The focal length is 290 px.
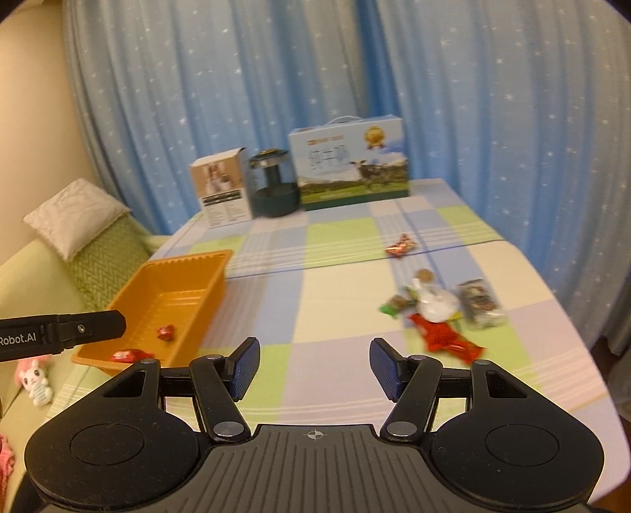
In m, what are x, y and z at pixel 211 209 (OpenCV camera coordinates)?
(-0.280, -0.172, 0.753)

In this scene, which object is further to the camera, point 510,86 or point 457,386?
point 510,86

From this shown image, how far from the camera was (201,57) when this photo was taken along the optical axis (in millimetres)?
824

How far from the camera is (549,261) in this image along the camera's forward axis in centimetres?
89.1

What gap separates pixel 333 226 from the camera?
2.123 feet

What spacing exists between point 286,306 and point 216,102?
89.7cm

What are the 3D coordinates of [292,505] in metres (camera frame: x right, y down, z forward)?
(-0.004, 0.038, 0.037)

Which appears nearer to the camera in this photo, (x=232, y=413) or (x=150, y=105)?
(x=232, y=413)

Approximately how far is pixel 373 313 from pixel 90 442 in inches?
15.12

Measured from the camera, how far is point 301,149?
2.178 feet

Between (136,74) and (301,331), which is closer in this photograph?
(301,331)

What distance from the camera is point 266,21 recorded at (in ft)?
2.267

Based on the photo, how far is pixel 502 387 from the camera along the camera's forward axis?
71mm

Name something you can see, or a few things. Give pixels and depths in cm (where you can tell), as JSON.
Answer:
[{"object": "long red packet", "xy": [445, 339], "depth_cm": 31.6}, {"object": "orange tray", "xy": [215, 276]}, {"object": "plush toy", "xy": [35, 381]}, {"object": "lone red candy", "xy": [402, 245], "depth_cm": 50.3}]

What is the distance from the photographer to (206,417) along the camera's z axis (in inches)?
2.37

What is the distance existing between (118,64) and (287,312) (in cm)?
146.7

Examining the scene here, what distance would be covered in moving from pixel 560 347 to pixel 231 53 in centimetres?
117.1

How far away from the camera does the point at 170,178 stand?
4.117 feet
